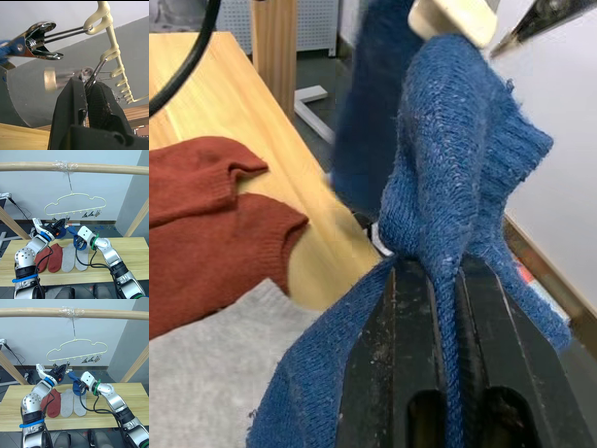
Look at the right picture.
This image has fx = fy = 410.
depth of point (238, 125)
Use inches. 15.4 in
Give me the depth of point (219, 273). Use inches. 10.7 in
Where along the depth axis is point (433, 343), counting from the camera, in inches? 2.5 in
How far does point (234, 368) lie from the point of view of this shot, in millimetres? 232 mm
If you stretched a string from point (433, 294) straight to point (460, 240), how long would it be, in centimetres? 1.8 cm
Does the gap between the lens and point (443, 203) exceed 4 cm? yes
